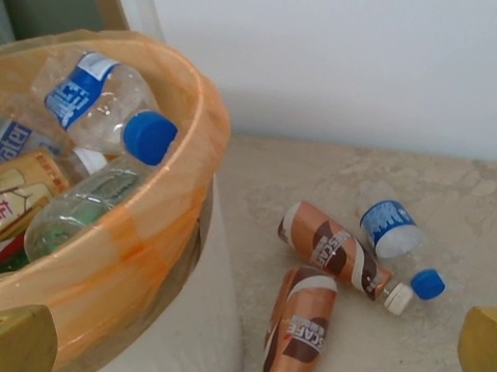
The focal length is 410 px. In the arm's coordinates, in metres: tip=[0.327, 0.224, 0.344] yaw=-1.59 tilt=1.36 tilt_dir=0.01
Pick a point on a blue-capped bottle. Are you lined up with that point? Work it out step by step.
Blue-capped bottle: pixel (396, 238)
Spot straight below the gripper: below the image
Gap right in the image ≈ 0.118 m
Gap up in the image ≈ 0.260 m
Image right, in the arm's axes = (cos(yaw), sin(yaw)) = (cos(-1.59), sin(-1.59)) = (-0.019, -1.000)
Image up, in the arm's axes = (-sin(yaw), cos(yaw)) = (1.000, -0.019)
Move = gap right × image right + gap up × image up = 0.118 × (-0.019, -1.000) + 0.260 × (1.000, -0.019) = (0.258, -0.123) m
Target = tip + move = (0.327, 0.224) + (0.258, -0.123) = (0.585, 0.101) m
Distance to move = √(0.258² + (-0.123)²) = 0.286 m
Lined up (within 0.02 m)? 0.286 ≥ 0.02, so no
